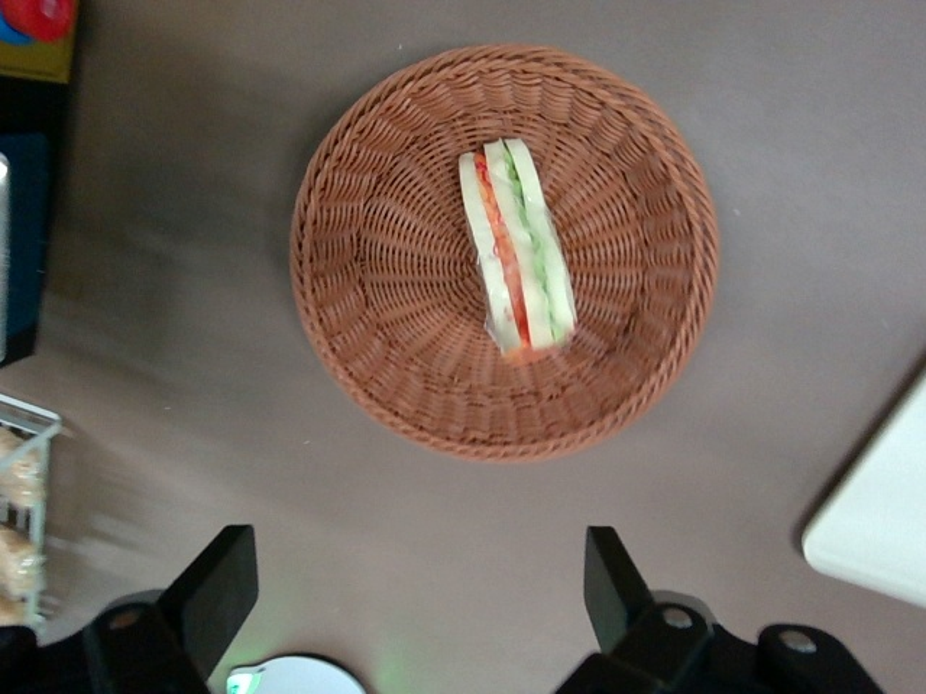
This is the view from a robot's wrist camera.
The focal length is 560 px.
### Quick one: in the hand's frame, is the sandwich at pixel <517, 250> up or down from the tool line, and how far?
Up 3.3in.

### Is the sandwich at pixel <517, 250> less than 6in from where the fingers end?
No.

